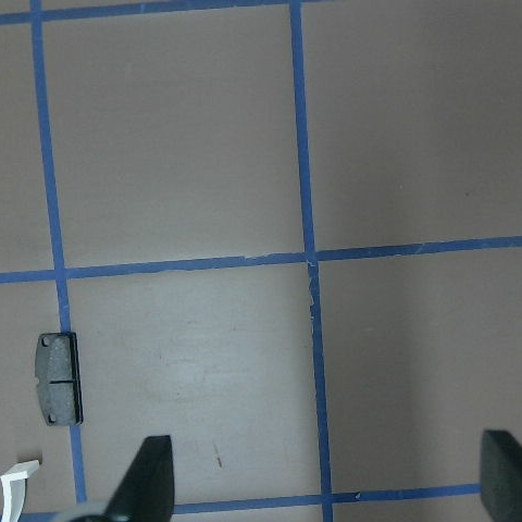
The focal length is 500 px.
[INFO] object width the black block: 4.1 centimeters
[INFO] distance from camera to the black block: 47.7 centimeters
